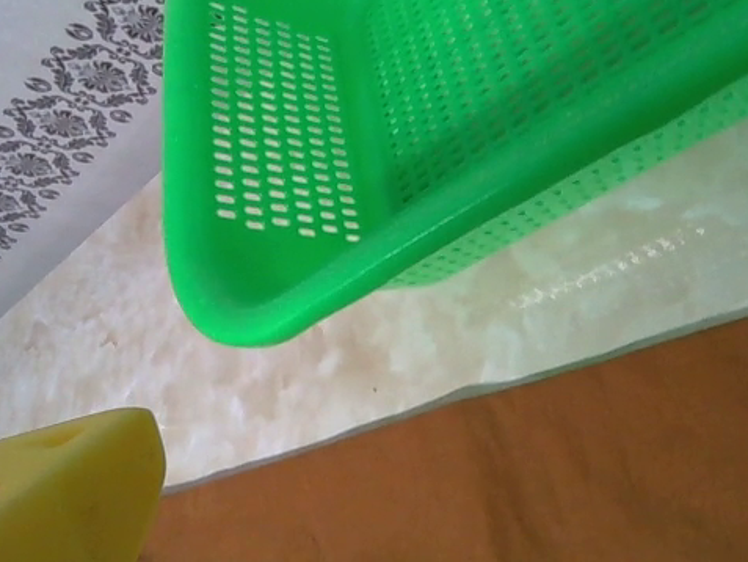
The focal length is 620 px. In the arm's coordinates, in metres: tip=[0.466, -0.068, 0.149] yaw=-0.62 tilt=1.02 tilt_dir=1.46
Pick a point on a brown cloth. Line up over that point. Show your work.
Brown cloth: at (610, 465)
Going straight down, the gripper lands at: (730, 442)
Error right in the image ≈ -0.041 m
Error up in the image ≈ -0.007 m
Image right, in the arm's axes = (cos(yaw), sin(yaw)) = (cos(-0.62), sin(-0.62)) = (0.814, -0.581)
Image up, in the arm's axes = (-sin(yaw), cos(yaw)) = (0.581, 0.814)
Move = error right · image right + error up · image up = -0.041 · (0.814, -0.581) + (-0.007) · (0.581, 0.814) = (-0.037, 0.018) m
New position = tip + move = (0.466, -0.068) + (-0.037, 0.018) = (0.429, -0.050) m
Length of the move = √((-0.037)² + 0.018²) = 0.041 m
Lined up before moving (within 0.02 m)? 0.041 ≥ 0.02, so no
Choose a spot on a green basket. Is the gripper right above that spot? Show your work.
Green basket: at (444, 29)
Going straight down, the gripper lands at: (730, 442)
Error right in the image ≈ -0.104 m
Error up in the image ≈ 0.200 m
Image right, in the arm's axes = (cos(yaw), sin(yaw)) = (cos(-0.62), sin(-0.62)) = (0.814, -0.581)
Image up, in the arm's axes = (-sin(yaw), cos(yaw)) = (0.581, 0.814)
Move = error right · image right + error up · image up = -0.104 · (0.814, -0.581) + 0.200 · (0.581, 0.814) = (0.032, 0.223) m
New position = tip + move = (0.466, -0.068) + (0.032, 0.223) = (0.498, 0.155) m
Length of the move = √(0.032² + 0.223²) = 0.225 m
Lined up (within 0.02 m)? 0.225 ≥ 0.02, so no
